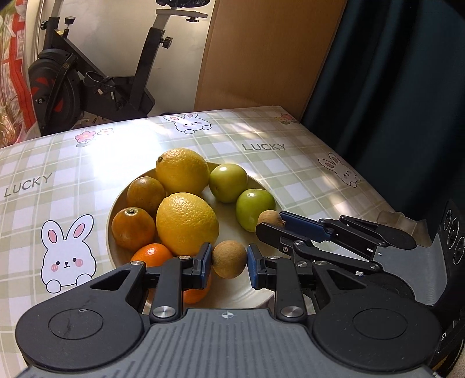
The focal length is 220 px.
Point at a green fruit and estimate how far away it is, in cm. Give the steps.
Position in the image: (228, 179)
Edges: (215, 196), (239, 166)
Size in the image = √((239 - 215)² + (196 - 166)²) = 38 px
Real size ≈ 4.5 cm
Distance = focal length × real size / size in the image = 220 × 4.5 / 38 = 26.1 cm
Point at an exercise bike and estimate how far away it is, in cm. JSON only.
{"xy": [68, 85], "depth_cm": 71.2}
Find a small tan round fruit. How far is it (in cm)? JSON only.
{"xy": [228, 255], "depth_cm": 13.5}
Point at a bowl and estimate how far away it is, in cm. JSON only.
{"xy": [234, 293], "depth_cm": 19.0}
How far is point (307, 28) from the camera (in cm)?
38.7
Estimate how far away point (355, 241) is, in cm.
16.0
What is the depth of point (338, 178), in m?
0.36
